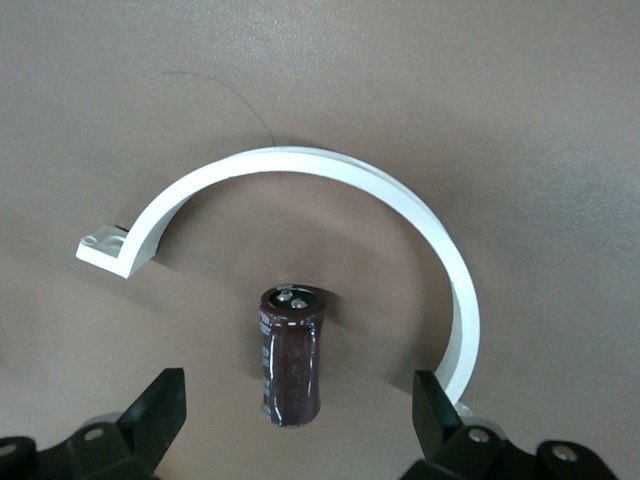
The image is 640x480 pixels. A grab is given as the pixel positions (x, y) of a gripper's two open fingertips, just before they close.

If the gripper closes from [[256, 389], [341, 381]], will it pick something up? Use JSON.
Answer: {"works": true}

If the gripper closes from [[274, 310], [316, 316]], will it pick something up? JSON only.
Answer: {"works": false, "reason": "too_narrow"}

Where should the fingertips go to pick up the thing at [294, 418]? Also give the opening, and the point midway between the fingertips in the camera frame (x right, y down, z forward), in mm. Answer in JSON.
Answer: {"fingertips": [[251, 343], [345, 352]], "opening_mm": 47, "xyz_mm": [-13, 51, 191]}

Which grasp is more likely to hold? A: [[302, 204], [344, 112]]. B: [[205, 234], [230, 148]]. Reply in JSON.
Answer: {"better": "A", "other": "off_balance"}

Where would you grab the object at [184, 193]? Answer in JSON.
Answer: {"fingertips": [[316, 197], [342, 123]]}

